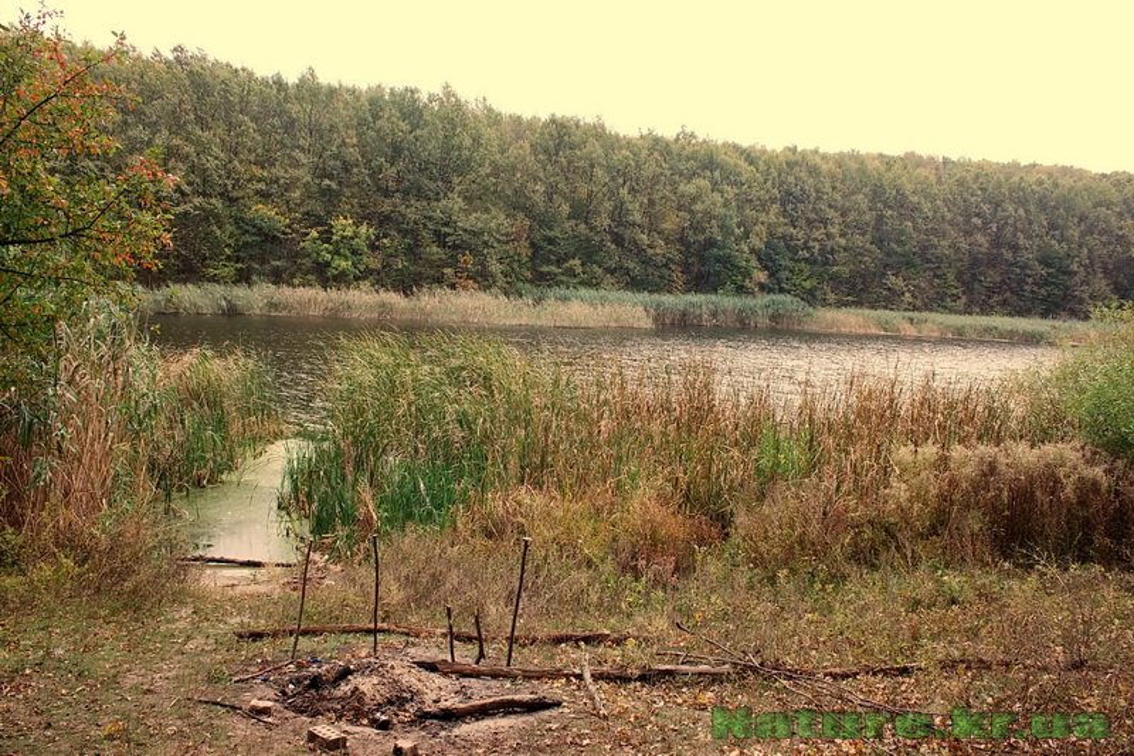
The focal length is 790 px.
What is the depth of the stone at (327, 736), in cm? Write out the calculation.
Edges: (307, 731), (347, 745)
Actual size ≈ 17.9 cm
Apparent size = √((347 − 307)² + (745 − 731)²) = 42 px
Distance from the camera = focal length × actual size / apparent size = 790 × 17.9 / 42 = 336.7 cm
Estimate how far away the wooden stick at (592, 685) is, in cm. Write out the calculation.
Edges: (582, 651), (604, 718)
Actual size ≈ 35.2 cm
Apparent size = √((604 − 582)² + (718 − 651)²) = 71 px
Distance from the camera = focal length × actual size / apparent size = 790 × 35.2 / 71 = 391.7 cm
